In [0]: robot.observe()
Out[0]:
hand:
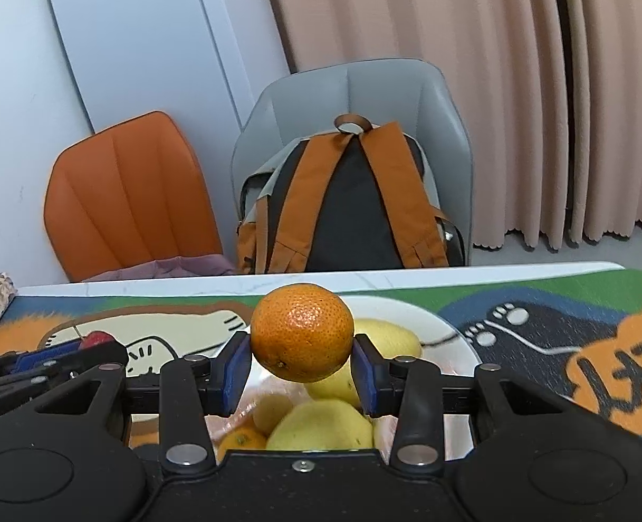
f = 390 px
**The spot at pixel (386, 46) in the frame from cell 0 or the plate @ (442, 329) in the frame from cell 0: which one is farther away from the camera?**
The spot at pixel (386, 46) in the frame from cell 0

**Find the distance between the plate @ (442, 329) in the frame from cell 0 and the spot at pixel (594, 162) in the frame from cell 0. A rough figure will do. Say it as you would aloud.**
Fifty-five inches

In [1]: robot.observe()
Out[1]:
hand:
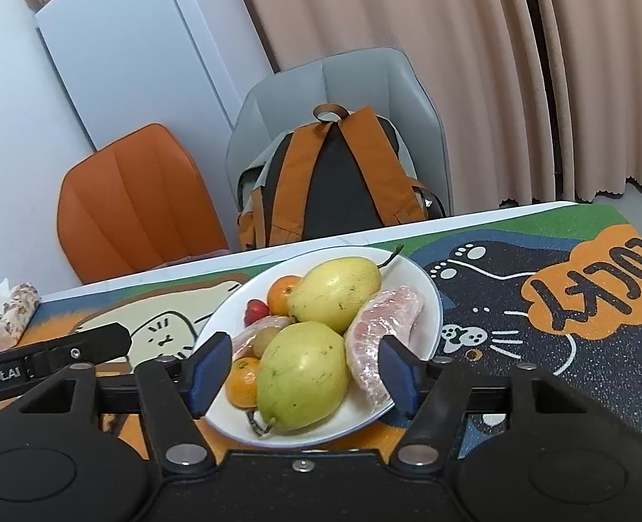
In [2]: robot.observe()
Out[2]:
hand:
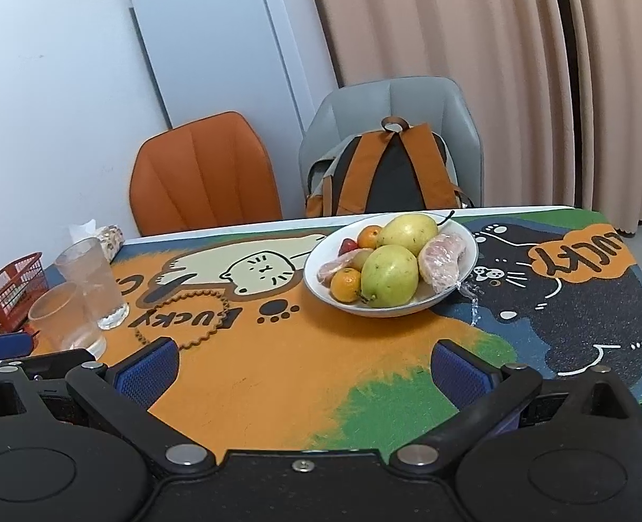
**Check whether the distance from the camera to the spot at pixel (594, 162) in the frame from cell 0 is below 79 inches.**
Yes

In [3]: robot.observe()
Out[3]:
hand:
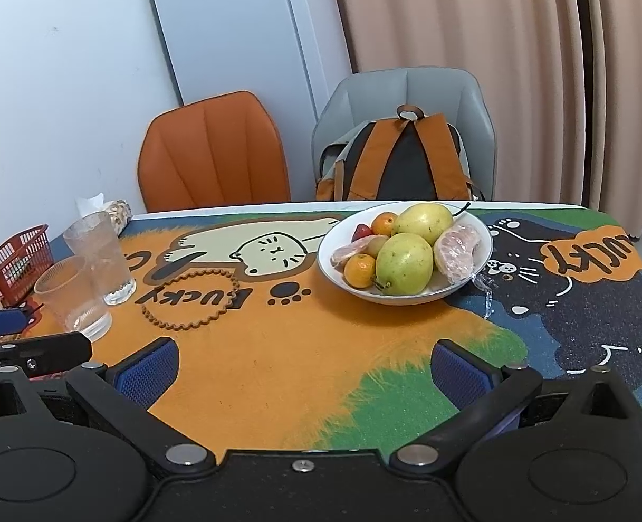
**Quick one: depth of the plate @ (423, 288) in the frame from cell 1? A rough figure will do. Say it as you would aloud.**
Twelve inches

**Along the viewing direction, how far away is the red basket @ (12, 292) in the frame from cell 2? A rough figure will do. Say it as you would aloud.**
Twenty-four inches

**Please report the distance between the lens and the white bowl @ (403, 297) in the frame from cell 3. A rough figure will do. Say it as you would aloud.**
Fifteen inches

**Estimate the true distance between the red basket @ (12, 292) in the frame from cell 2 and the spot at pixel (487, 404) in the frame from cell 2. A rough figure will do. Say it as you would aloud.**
Thirty-three inches

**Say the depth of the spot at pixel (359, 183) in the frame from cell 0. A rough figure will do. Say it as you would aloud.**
Twenty-four inches

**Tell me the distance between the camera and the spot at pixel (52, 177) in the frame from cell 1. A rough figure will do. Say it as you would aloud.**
Thirty-seven inches

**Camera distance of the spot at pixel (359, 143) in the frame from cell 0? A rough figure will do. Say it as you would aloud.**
Twenty-five inches

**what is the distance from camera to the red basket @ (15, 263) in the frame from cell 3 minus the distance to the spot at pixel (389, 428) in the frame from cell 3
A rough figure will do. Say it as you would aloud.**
Eleven inches

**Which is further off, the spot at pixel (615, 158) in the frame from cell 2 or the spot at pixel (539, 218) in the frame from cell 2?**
The spot at pixel (615, 158) in the frame from cell 2

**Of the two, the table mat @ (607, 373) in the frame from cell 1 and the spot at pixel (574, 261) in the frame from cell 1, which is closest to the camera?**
The table mat @ (607, 373) in the frame from cell 1

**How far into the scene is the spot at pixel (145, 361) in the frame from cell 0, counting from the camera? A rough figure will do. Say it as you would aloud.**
Fourteen inches

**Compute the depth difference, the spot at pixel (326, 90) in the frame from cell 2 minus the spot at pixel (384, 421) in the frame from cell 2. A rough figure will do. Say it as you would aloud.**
Forty inches

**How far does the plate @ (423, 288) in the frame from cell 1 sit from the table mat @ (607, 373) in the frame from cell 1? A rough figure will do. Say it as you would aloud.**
Six inches

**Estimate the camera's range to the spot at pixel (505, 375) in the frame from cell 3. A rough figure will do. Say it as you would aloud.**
Four inches

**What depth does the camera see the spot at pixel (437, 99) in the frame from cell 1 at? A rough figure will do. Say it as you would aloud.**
Fifty-one inches

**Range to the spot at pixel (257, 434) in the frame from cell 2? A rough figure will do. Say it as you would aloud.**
Thirteen inches

